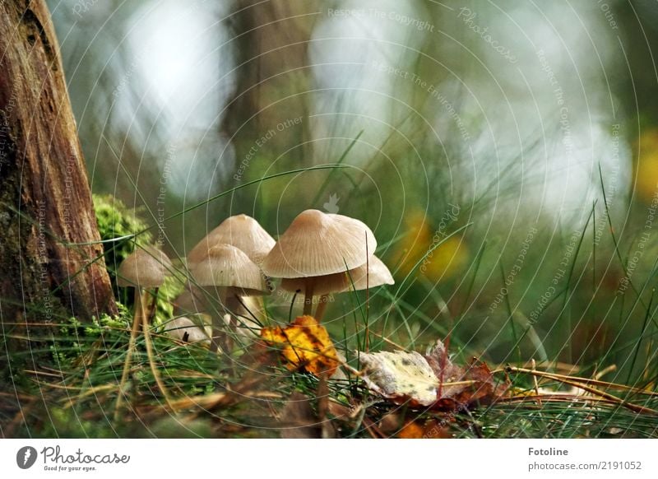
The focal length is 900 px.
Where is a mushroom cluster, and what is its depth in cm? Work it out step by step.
Pixel: (252, 269)
Endpoints: (136, 296), (375, 247)
Span in the image = √((375 - 136)² + (296 - 247)²) = 244 px
Real span ≈ 8.7 cm
Distance from the camera = focal length · real span / span in the image = 900 · 8.7 / 244 = 32.1 cm
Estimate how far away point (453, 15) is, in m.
0.426
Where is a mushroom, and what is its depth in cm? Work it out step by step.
Pixel: (140, 279)
Endpoints: (115, 416), (146, 246)
Span in the image = √((146 - 115)² + (416 - 246)²) = 173 px
Real span ≈ 6.1 cm
Distance from the camera = focal length · real span / span in the image = 900 · 6.1 / 173 = 31.7 cm
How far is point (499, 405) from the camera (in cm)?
30.9
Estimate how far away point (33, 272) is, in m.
0.320
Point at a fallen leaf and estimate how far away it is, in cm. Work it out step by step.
Pixel: (431, 380)
Endpoints: (363, 370), (505, 390)
Span in the image = √((505 - 363)² + (390 - 370)²) = 143 px
Real span ≈ 4.9 cm
Distance from the camera = focal length · real span / span in the image = 900 · 4.9 / 143 = 30.8 cm
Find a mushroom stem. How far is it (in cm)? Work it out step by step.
Pixel: (131, 349)
Endpoints: (116, 418), (141, 288)
Span in the image = √((141 - 116)² + (418 - 288)²) = 132 px
Real span ≈ 4.9 cm
Distance from the camera = focal length · real span / span in the image = 900 · 4.9 / 132 = 33.4 cm
